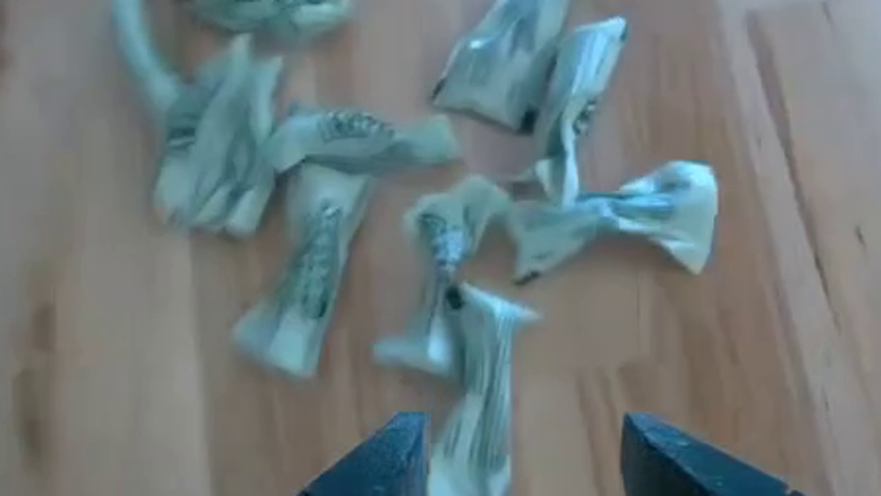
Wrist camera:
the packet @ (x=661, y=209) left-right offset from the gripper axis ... 1.6 in right
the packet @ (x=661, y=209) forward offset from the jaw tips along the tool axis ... 2.9 in
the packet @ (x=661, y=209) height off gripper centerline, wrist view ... 1.0 in up
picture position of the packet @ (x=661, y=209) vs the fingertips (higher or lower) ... higher
